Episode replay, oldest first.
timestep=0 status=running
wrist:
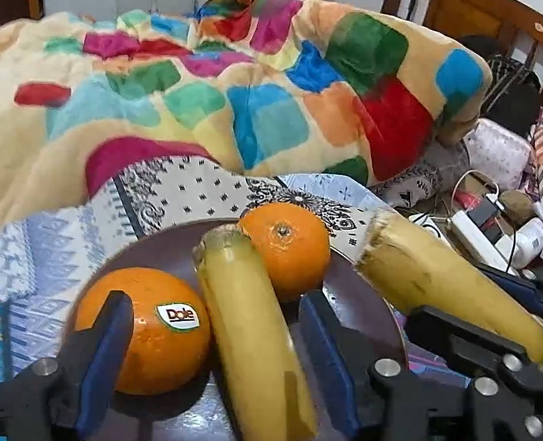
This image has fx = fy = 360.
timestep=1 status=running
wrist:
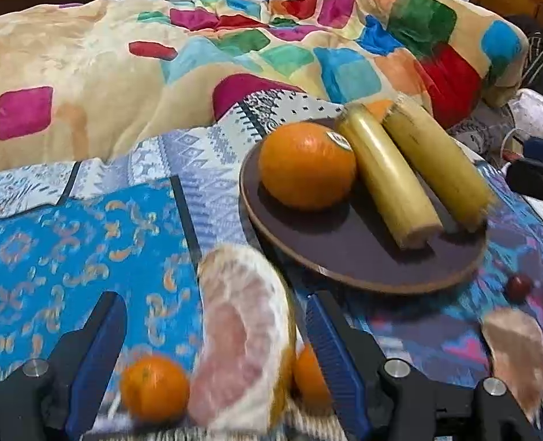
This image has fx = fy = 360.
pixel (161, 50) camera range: 20 inches
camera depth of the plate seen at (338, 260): 8 inches
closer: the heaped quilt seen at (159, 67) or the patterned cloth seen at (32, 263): the patterned cloth
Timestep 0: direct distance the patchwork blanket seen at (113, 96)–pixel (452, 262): 17 inches
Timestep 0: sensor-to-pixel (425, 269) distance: 5 inches
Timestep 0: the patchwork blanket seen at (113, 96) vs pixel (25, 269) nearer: pixel (25, 269)
